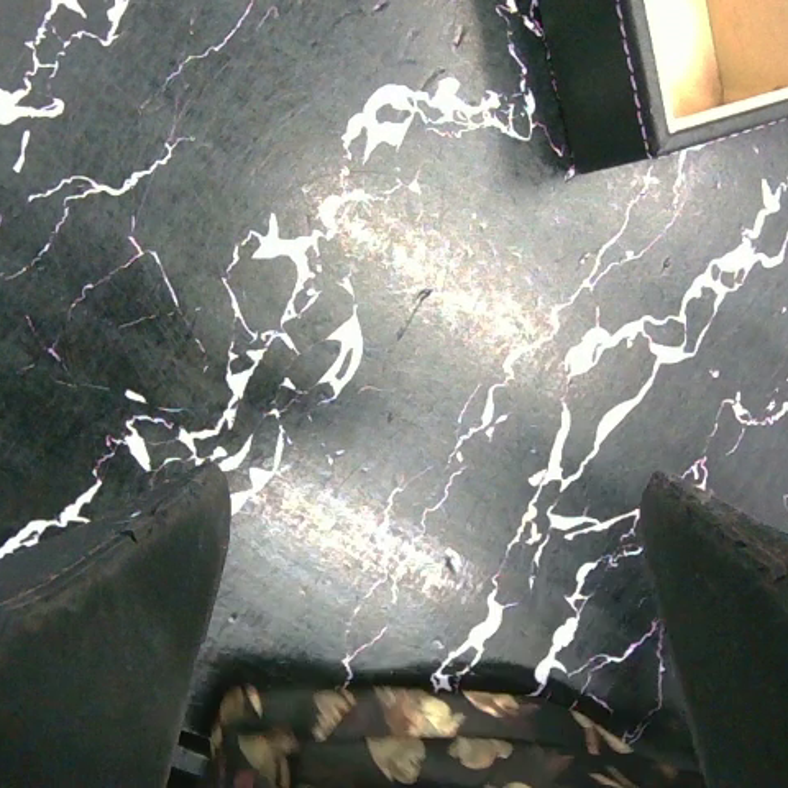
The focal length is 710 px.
Question: If only the left half of the picture were blacked out, would the box located at (637,86) be mostly blacked out too?
Answer: no

Question: Measured horizontally, which side edge of the photo is a longer distance from the box located at (637,86): left or right?
Answer: left

